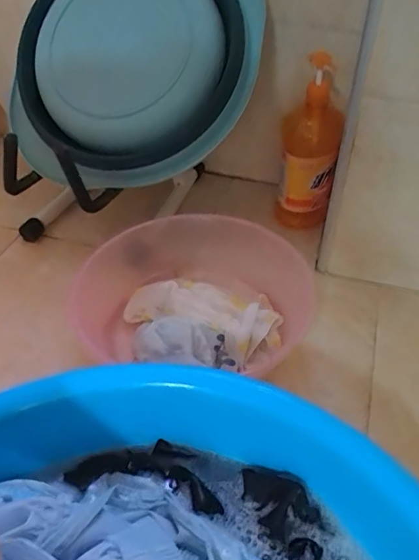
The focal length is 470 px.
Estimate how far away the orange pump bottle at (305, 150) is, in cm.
78.4
